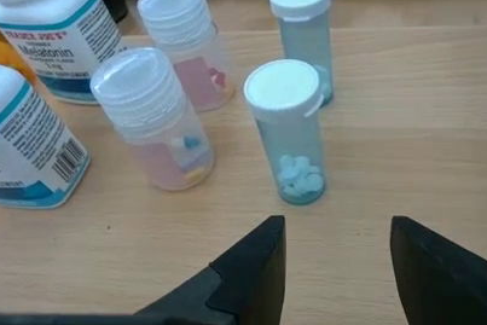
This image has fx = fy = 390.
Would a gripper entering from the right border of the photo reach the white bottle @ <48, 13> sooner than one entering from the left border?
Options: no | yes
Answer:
no
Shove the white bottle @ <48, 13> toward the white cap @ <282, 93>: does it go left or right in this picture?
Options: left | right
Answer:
right
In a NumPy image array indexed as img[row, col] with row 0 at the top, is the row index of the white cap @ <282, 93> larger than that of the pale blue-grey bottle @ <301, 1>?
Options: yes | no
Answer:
yes
